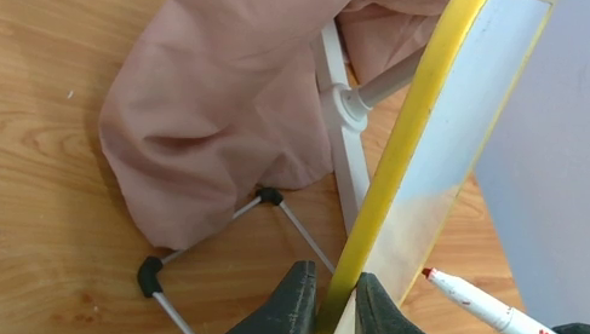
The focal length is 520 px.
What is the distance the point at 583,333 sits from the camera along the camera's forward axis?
0.521 ft

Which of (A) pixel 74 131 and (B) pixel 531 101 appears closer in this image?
(A) pixel 74 131

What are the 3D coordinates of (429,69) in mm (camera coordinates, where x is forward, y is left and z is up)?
(111, -29, 21)

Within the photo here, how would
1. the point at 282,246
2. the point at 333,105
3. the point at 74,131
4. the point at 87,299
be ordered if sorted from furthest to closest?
the point at 333,105 > the point at 282,246 > the point at 74,131 > the point at 87,299

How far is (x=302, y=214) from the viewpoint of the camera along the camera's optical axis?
0.455 meters

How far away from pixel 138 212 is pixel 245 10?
0.130 m

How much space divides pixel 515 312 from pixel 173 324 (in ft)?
0.711

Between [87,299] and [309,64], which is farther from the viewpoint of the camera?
[309,64]

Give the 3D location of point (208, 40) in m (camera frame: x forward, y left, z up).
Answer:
(0.293, 0.046, 0.067)

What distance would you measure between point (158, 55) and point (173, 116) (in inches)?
1.38

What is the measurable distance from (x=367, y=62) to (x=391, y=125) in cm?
8.9

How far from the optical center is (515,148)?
88.0 centimetres

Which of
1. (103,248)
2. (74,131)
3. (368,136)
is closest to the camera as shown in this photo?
(103,248)

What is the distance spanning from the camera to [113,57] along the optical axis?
374mm

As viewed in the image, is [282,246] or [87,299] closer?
[87,299]

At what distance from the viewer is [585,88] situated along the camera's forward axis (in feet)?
2.684

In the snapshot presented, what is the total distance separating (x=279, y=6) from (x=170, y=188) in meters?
0.124

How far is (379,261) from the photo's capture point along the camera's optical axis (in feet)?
0.491

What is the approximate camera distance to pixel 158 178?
317mm

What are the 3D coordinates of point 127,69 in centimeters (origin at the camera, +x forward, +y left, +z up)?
(29.7, 9.0, 5.2)

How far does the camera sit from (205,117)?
1.052 feet

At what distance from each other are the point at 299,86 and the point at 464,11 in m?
0.403

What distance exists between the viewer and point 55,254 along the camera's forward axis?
0.921ft
